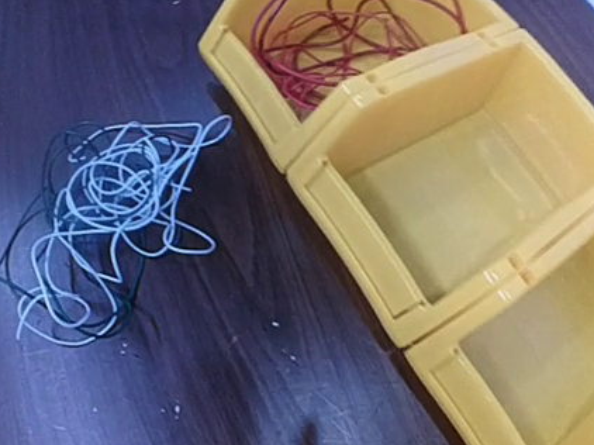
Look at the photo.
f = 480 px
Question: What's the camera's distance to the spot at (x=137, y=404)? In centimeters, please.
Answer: 24.9 cm

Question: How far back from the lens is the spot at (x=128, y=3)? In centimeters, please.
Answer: 37.1 cm

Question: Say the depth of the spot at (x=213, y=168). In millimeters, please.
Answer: 310 mm

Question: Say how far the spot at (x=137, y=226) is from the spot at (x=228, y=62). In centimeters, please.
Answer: 12.5 cm

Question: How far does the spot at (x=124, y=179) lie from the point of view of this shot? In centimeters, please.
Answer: 26.6 cm

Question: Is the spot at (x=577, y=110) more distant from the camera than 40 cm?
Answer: no

